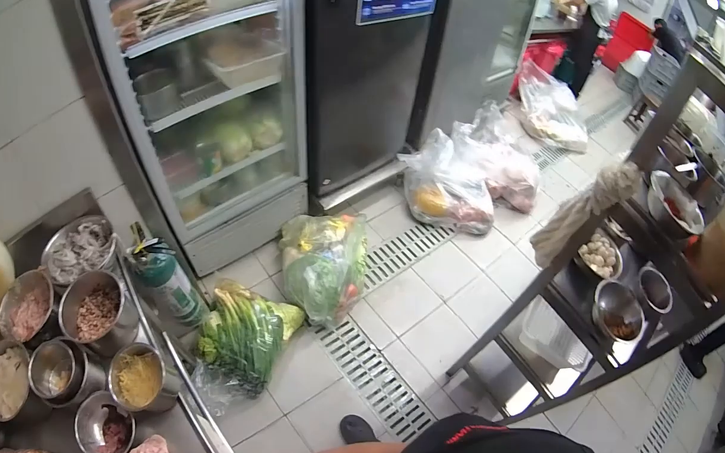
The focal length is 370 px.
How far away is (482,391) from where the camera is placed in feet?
4.47

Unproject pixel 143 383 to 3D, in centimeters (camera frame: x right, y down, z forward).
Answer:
(-43.2, 30.4, 58.9)

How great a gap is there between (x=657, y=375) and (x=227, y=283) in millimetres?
2349

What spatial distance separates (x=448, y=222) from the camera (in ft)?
6.58

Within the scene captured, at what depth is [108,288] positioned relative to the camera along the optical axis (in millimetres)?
703

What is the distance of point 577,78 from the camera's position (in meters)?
3.40

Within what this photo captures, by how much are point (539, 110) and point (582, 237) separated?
245.5 cm

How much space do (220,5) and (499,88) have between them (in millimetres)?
2145

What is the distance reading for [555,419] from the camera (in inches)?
55.46

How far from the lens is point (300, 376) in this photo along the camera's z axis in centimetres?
146.7

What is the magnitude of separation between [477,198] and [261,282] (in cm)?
126.2

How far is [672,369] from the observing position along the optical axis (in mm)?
1497

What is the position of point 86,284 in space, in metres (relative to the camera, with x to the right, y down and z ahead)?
(-0.644, 0.120, 0.681)

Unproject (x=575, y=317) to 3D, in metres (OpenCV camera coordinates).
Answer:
(0.552, 0.219, 0.816)

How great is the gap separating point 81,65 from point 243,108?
3.208 ft

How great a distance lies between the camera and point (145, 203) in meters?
0.99

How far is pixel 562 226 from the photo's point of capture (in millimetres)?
685
